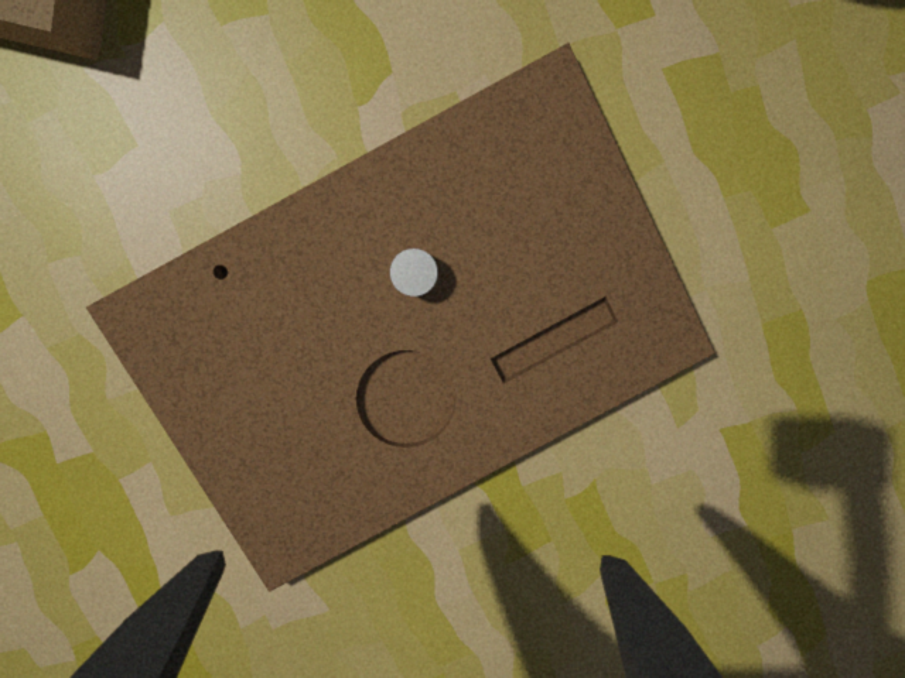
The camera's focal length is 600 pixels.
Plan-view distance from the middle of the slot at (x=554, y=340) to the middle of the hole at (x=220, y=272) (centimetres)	13
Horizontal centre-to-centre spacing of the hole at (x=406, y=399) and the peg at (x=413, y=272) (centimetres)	5
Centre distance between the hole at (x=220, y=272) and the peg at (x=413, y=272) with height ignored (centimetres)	7
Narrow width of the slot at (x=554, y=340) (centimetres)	1
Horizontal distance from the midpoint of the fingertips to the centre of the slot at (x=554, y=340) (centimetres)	6
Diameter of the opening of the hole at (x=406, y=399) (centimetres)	4
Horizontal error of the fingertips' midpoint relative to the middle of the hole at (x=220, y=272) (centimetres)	9
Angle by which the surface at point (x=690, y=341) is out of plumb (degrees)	90
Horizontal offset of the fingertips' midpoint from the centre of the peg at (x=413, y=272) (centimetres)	6
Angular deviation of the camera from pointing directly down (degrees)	9
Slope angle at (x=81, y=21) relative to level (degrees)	90
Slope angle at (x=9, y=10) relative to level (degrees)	0
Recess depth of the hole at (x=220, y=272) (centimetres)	1
